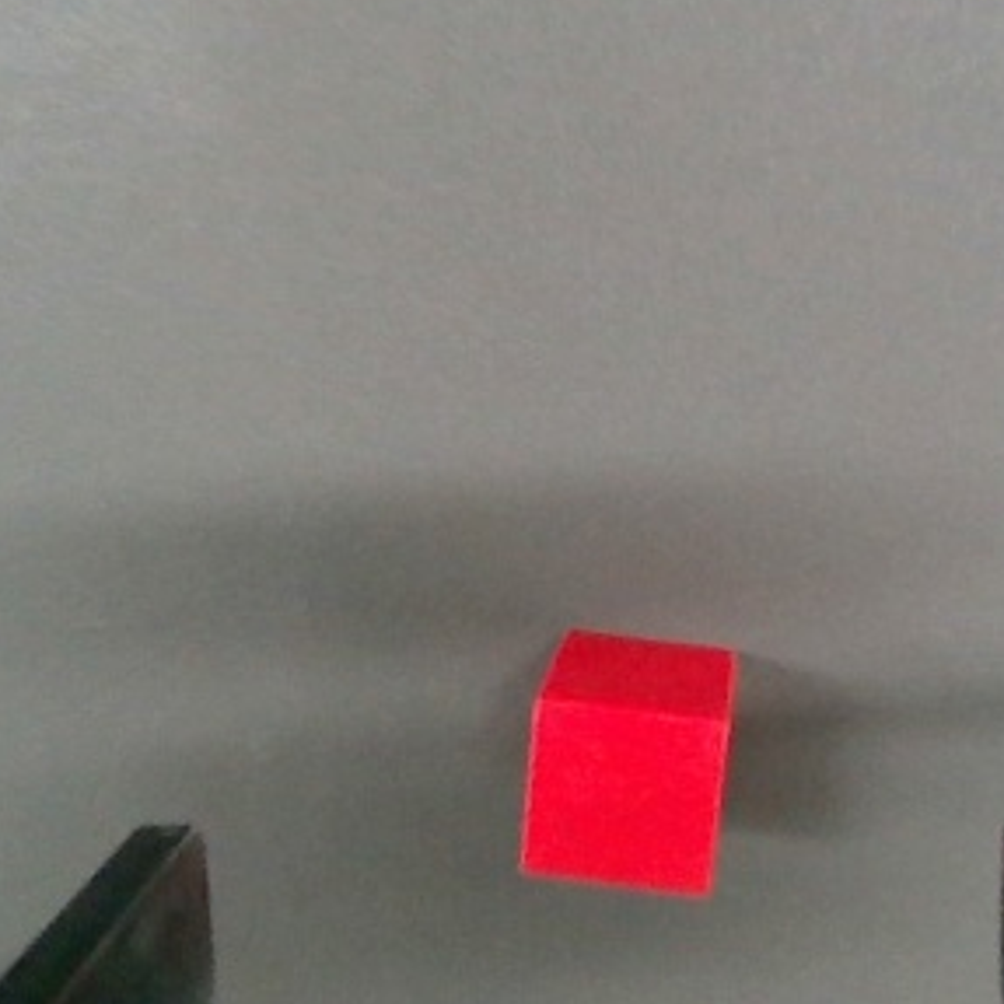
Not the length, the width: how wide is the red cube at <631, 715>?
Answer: 3.2 centimetres
